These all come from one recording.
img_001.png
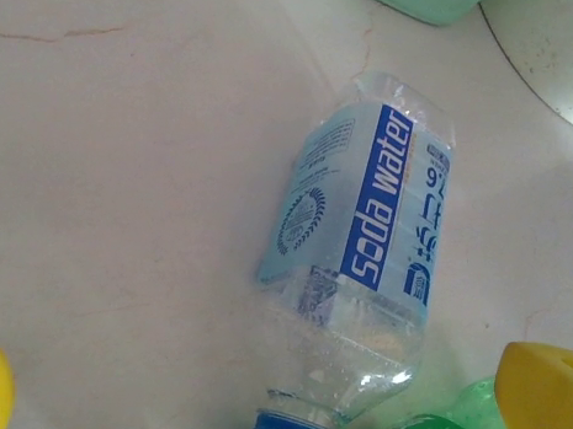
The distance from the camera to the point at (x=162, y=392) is 176mm.
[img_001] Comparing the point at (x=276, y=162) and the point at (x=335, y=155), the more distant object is the point at (x=276, y=162).
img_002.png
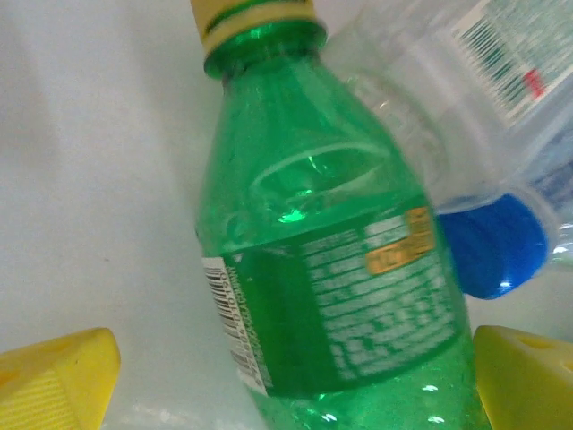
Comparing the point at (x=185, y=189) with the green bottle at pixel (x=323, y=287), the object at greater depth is the point at (x=185, y=189).
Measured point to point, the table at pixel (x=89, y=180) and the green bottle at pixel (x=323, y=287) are 81mm apart.
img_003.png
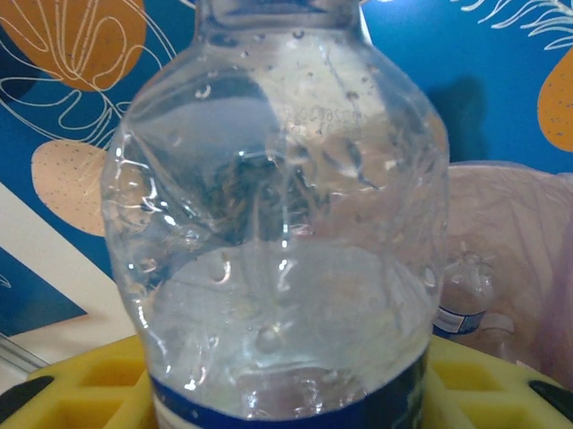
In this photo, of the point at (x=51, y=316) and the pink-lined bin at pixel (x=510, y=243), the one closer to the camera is the pink-lined bin at pixel (x=510, y=243).
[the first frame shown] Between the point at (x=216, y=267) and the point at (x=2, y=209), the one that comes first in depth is the point at (x=2, y=209).
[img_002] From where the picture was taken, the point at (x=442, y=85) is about 73mm away.
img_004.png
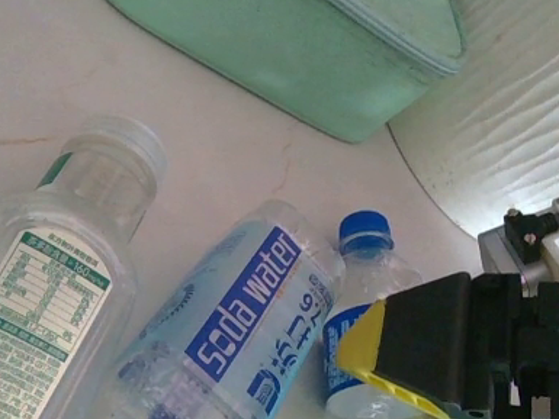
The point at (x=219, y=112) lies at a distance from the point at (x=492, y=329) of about 199mm.
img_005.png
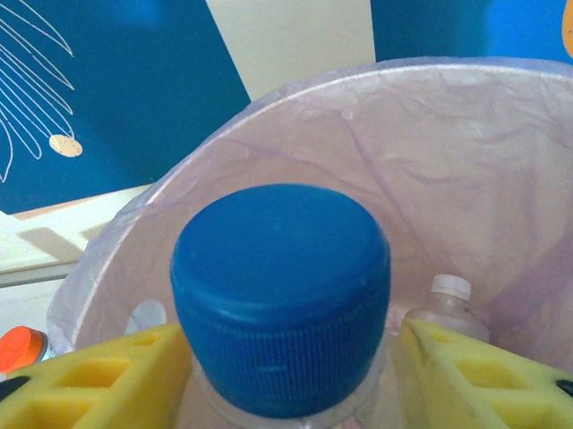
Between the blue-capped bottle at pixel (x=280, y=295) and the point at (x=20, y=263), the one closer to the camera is the blue-capped bottle at pixel (x=280, y=295).
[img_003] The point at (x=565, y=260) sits 260mm from the camera.
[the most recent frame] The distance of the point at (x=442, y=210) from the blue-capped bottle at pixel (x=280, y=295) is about 217mm.
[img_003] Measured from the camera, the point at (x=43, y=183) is 501mm away.
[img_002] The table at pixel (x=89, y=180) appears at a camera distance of 105mm.
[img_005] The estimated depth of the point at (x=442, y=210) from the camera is 245mm.
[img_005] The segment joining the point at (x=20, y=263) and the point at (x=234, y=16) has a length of 613mm.
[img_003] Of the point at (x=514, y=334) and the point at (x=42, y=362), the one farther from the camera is the point at (x=42, y=362).
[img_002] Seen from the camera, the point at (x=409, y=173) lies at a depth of 72mm.
